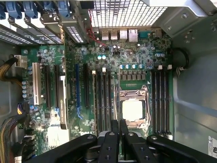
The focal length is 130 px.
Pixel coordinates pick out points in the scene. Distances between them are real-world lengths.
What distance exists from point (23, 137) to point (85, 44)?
9.24 inches

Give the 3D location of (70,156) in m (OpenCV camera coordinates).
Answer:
(-0.024, 0.046, 0.083)

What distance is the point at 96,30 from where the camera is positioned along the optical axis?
25.4 cm

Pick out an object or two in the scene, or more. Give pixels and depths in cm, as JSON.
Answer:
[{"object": "CPU socket", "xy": [132, 110], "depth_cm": 28.2}]

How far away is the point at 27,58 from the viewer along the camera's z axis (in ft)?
0.918

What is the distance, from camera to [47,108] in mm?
285

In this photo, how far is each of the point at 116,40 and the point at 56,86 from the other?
0.157 m

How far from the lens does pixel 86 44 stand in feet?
0.928

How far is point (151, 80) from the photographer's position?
0.288 meters

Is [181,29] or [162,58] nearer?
[181,29]

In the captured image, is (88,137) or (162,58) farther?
(162,58)

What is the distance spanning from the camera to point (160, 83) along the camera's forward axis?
11.32 inches

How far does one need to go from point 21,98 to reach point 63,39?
16.5cm

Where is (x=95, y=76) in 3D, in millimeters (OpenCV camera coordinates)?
(-26, -13, 276)

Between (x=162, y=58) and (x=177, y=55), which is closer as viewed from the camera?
(x=177, y=55)

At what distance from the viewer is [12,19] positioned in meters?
0.170

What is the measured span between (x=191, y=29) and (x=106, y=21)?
131 mm

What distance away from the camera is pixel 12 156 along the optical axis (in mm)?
218
